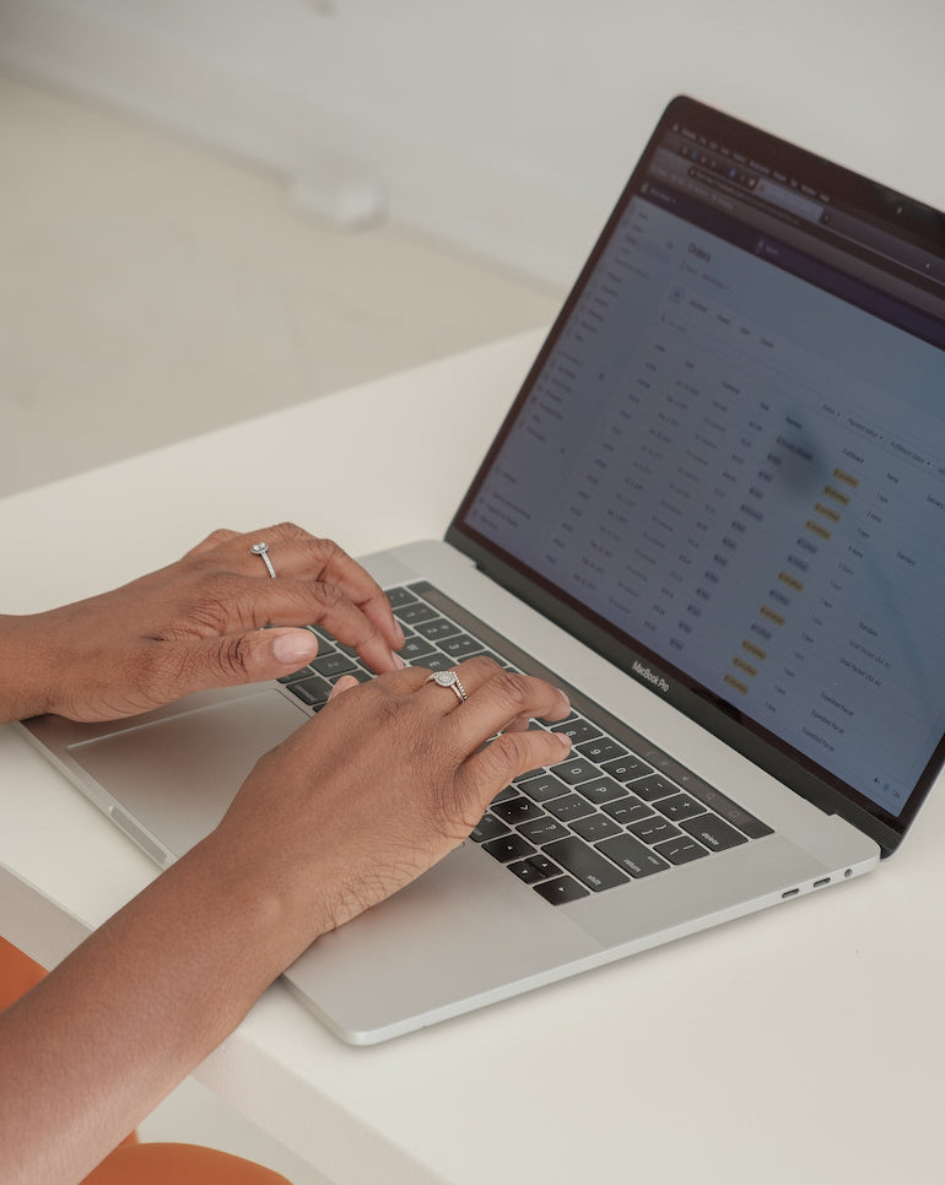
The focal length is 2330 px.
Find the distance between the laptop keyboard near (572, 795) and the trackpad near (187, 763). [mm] 164 millimeters.
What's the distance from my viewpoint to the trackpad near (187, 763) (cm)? 99.3 centimeters.
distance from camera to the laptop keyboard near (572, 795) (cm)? 98.5 centimeters.
